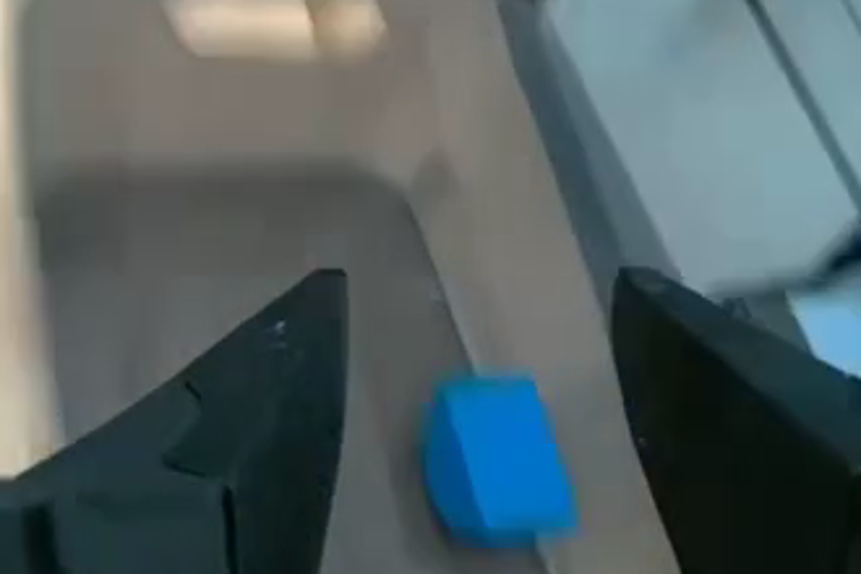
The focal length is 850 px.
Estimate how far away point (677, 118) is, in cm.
190.2
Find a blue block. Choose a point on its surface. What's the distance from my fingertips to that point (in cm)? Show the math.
Where the fingertips would meet: pixel (474, 319), depth ≈ 11.0 cm
Blue block: pixel (497, 478), depth ≈ 20.9 cm
Ahead = object depth - fingertip depth = 20.9 - 11.0 = 9.9 cm
Right of the fingertips ≈ 1.5 cm
Down from the fingertips ≈ 5.7 cm
Straight-line distance = sqrt(ahead^2 + right^2 + down^2) = sqrt(9.9^2 + 1.5^2 + 5.7^2) = 11.5 cm
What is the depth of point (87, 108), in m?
0.250
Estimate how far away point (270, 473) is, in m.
0.068
